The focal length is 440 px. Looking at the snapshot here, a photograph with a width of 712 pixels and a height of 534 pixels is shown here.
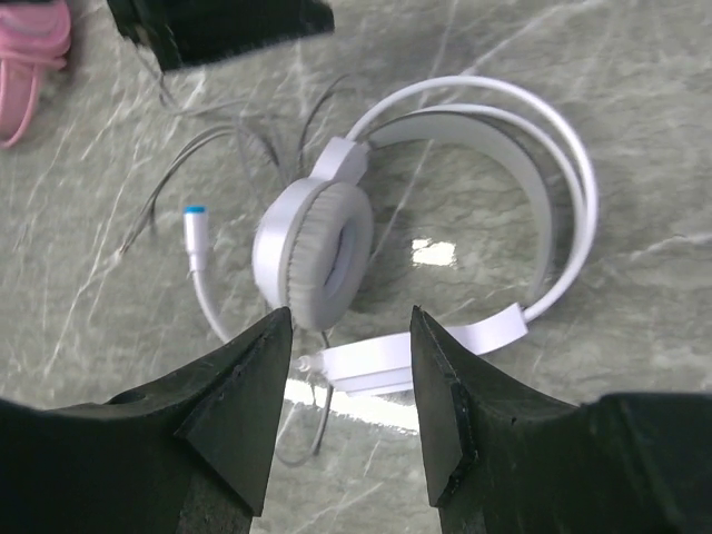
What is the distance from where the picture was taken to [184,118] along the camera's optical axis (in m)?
0.440

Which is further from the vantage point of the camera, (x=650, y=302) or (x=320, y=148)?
(x=320, y=148)

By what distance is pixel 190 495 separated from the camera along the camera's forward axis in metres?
0.068

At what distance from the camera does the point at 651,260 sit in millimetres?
278

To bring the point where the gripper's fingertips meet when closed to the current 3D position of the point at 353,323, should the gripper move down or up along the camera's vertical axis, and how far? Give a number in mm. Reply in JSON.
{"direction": "down", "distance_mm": 28}

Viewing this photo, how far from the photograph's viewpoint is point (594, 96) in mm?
300

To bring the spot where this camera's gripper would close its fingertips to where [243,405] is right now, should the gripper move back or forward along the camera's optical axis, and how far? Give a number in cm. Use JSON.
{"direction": "back", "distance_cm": 5.6}

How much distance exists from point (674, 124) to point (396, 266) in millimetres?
208

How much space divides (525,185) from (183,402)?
28.7 centimetres

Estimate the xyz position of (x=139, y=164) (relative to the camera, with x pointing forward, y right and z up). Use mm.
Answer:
(458, -237, 106)

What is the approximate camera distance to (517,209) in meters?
0.312

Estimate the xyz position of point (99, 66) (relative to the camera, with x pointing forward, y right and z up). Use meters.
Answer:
(0.497, -0.304, 0.228)

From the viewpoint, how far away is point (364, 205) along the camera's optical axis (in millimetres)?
297

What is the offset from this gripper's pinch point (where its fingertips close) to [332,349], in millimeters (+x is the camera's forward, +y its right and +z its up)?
(104, -13, -31)

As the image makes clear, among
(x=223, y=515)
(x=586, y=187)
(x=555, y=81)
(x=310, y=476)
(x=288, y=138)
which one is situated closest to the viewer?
(x=223, y=515)

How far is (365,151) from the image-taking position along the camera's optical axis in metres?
0.318

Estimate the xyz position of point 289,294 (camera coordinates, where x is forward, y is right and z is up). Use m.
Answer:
(0.266, -0.045, -0.018)

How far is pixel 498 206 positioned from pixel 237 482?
0.273 metres

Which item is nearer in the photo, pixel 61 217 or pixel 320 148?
pixel 320 148

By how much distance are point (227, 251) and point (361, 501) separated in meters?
0.240

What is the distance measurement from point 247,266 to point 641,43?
1.128 feet

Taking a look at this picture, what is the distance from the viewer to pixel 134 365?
1.427 feet

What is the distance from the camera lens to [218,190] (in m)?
0.415

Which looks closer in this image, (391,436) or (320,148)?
(391,436)

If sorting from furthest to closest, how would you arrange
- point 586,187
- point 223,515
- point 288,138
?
1. point 288,138
2. point 586,187
3. point 223,515

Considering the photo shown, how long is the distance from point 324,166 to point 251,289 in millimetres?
144

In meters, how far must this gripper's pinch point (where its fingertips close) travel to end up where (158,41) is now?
0.149
